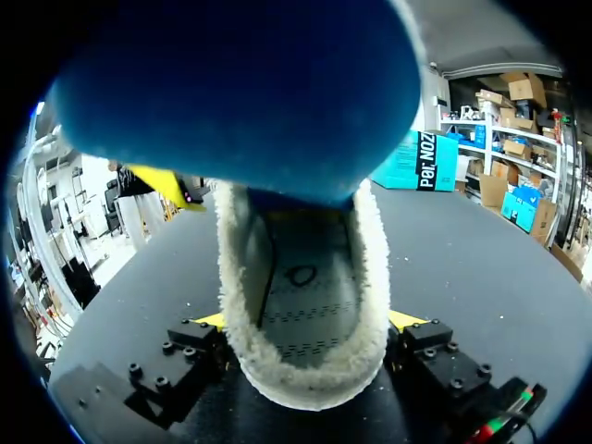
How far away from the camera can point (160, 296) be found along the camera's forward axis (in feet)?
0.432

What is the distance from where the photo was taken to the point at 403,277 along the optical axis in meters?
0.148

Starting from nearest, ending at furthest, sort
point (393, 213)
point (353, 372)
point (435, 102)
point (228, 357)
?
point (353, 372)
point (228, 357)
point (393, 213)
point (435, 102)

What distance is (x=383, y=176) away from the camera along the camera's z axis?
419 millimetres

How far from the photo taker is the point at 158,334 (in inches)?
3.76

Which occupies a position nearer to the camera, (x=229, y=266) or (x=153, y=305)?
(x=229, y=266)

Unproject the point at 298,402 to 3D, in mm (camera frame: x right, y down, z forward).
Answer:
(-3, 55, 47)

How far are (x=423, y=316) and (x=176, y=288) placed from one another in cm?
20.2

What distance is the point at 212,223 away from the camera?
0.909 ft

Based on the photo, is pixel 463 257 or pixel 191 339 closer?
pixel 191 339

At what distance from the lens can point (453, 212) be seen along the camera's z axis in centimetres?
28.4

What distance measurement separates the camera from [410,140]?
0.353m

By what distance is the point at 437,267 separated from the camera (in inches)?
6.02

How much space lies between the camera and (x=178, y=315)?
0.115 metres

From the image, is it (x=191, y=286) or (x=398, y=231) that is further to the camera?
(x=398, y=231)

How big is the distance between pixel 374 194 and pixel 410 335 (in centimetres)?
34.6

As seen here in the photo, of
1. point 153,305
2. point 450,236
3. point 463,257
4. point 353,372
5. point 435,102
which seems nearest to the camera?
point 353,372

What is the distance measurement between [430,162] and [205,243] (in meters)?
0.486

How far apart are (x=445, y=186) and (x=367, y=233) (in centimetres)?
48.0

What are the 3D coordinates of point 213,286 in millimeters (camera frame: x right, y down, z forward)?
(-82, 42, 148)

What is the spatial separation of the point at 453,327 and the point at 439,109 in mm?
4245

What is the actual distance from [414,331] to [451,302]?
8.3cm

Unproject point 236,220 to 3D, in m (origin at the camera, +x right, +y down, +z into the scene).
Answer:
(-0.033, -0.007, 0.085)
